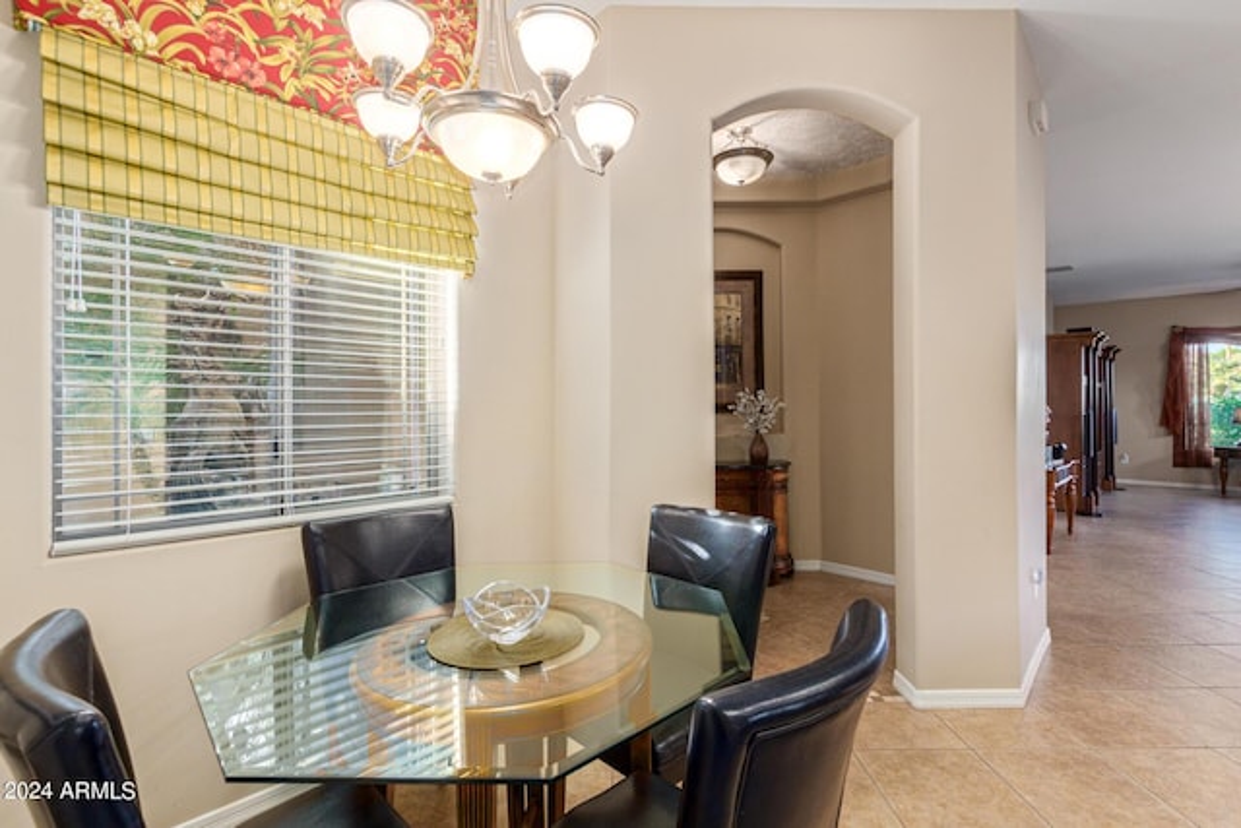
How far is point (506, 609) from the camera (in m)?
1.485
